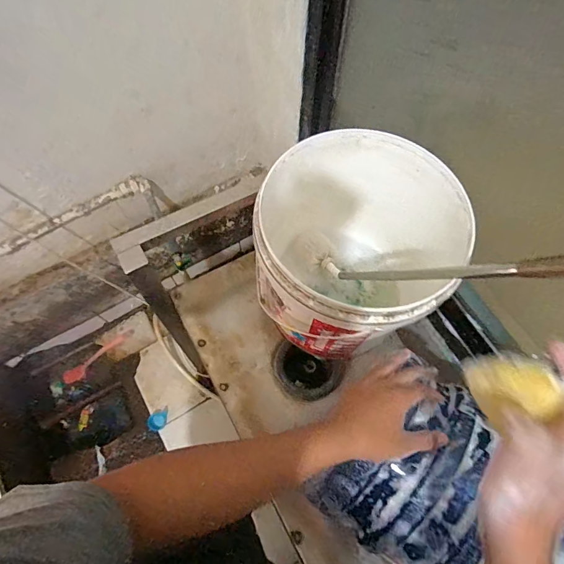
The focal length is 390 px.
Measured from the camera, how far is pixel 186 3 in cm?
79.4

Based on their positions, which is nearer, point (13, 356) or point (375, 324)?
point (375, 324)

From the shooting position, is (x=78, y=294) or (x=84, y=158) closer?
(x=84, y=158)

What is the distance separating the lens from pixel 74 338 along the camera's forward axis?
4.792ft

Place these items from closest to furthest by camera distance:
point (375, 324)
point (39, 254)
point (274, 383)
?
point (375, 324) < point (274, 383) < point (39, 254)

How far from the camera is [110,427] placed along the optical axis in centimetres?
147.0

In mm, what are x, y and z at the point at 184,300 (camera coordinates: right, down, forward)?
(-197, 37, 796)

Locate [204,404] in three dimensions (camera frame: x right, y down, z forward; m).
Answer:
(-0.268, 0.425, 1.370)

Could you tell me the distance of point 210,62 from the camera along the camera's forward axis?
0.896 meters

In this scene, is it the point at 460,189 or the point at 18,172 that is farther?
the point at 18,172

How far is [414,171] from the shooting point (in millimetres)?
640

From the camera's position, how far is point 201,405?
136.8 cm

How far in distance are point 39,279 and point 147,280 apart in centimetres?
31.8

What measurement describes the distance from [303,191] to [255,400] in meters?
0.389

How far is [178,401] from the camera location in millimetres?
1360

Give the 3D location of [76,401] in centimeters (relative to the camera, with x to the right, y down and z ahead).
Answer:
(-76.2, 44.5, 146.3)

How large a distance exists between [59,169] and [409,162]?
796mm

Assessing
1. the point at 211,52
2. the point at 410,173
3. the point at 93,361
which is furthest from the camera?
the point at 93,361

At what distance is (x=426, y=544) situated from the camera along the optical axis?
1.515ft

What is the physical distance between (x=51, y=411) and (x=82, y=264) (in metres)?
0.684

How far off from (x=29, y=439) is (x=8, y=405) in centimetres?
15.9

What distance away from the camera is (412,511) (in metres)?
0.454

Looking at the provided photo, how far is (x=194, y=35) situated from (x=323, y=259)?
559mm
